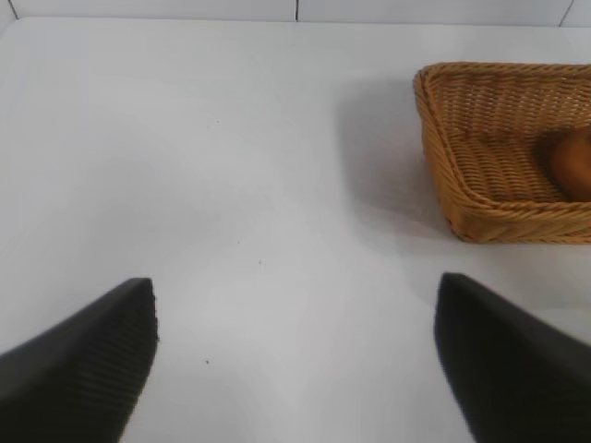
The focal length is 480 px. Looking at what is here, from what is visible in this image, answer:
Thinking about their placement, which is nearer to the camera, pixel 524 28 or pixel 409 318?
pixel 409 318

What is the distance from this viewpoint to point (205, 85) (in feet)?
1.912

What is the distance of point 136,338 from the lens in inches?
4.32

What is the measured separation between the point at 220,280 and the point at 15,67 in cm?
40.2

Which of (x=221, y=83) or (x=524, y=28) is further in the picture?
(x=524, y=28)

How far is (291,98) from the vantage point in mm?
576

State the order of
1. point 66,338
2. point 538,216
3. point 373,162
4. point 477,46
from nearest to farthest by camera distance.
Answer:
point 66,338, point 538,216, point 373,162, point 477,46

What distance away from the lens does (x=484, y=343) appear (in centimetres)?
9.8

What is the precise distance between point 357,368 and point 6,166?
0.394 metres

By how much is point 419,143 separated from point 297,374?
296mm

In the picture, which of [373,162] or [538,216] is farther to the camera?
[373,162]

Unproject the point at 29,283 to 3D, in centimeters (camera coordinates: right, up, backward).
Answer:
(-22.6, -6.2, -39.9)

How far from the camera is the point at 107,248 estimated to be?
1.394 feet

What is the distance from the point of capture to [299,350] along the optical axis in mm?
373

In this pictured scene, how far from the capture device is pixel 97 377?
0.092m

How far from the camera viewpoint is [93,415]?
0.090 metres

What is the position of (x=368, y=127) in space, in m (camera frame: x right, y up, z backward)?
(0.078, 0.094, -0.548)

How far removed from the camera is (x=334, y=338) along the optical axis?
1.248 ft

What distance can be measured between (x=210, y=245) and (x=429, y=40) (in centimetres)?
44.8

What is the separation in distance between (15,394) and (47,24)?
70.9 centimetres

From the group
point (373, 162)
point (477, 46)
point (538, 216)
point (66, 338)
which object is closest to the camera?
point (66, 338)

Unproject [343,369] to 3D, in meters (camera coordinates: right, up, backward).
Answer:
(0.032, -0.122, -0.365)

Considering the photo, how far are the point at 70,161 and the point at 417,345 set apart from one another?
380 millimetres
